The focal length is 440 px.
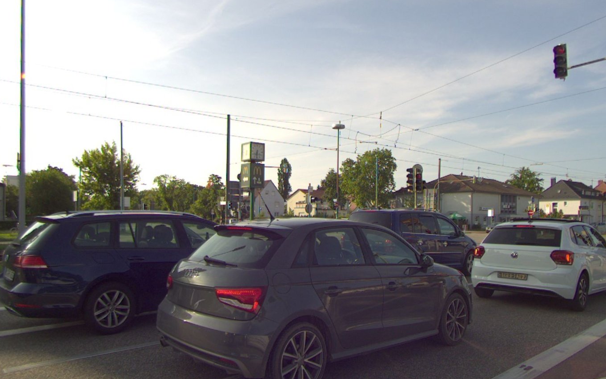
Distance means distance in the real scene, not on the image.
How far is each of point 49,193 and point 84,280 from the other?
47.4 m

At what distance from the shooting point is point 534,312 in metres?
6.82

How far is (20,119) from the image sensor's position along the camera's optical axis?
34.7 feet

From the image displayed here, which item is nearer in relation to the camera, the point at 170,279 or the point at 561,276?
the point at 170,279

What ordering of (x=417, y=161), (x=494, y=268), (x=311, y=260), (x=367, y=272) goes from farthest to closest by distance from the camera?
(x=417, y=161) > (x=494, y=268) > (x=367, y=272) > (x=311, y=260)

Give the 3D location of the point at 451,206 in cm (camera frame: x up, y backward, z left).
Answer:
(-296, -8008, -2636)

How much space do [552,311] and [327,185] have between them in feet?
227

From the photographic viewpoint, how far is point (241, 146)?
25.3m

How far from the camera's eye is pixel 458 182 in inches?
3159

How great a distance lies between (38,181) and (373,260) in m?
50.7

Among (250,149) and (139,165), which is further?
(139,165)

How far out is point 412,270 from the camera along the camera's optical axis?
4664 mm

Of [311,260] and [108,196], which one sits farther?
[108,196]

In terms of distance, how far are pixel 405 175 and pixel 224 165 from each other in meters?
18.9

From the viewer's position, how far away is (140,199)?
40.5 meters

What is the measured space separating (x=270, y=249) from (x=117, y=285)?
2.56 meters

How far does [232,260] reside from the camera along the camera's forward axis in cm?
358

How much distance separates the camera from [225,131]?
3664 cm

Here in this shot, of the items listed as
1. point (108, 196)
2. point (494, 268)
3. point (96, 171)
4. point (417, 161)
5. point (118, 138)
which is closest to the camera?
point (494, 268)

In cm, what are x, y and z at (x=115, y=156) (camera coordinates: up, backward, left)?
(412, -5627, 2467)

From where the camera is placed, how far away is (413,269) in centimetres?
470

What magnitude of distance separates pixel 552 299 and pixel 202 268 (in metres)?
6.79

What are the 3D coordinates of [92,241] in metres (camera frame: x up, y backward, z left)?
(-0.61, -5.18, 2.58)
